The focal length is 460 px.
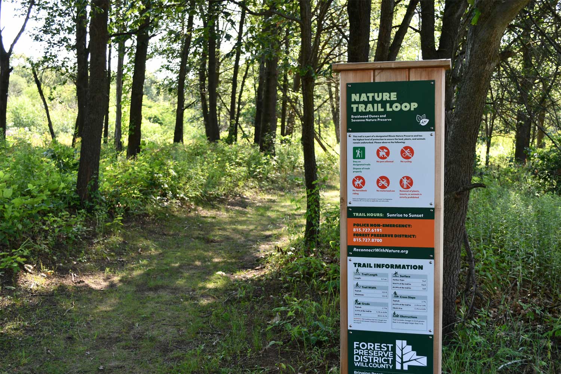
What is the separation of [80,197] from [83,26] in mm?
6810

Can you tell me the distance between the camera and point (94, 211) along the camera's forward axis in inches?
330

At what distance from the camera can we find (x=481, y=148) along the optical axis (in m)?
24.8

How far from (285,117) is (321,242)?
2425 cm

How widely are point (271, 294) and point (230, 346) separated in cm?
146

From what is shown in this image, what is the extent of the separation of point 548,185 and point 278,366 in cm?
972

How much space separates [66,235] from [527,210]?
6.90 m

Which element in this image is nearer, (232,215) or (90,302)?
(90,302)

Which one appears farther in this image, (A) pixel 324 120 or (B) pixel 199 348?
(A) pixel 324 120

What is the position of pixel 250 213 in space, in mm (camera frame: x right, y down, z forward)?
(-763, 669, 11656)

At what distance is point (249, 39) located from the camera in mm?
7715

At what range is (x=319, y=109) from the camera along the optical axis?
1452 inches

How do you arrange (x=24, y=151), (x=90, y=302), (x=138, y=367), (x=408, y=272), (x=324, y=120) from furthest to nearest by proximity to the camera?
(x=324, y=120) → (x=24, y=151) → (x=90, y=302) → (x=138, y=367) → (x=408, y=272)

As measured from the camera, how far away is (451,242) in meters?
4.18

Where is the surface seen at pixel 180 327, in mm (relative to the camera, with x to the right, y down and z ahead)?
(-1152, 1627, 5312)

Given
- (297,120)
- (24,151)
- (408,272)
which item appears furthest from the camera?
(297,120)

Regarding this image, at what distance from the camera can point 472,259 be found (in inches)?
163

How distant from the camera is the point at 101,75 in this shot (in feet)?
27.9

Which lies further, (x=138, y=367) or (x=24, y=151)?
(x=24, y=151)

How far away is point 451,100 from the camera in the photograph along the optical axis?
16.0 feet

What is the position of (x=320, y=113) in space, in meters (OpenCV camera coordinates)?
(3.50, -6.46, 40.44)

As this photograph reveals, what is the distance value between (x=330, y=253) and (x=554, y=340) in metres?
3.25

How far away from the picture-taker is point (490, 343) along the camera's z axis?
13.4ft
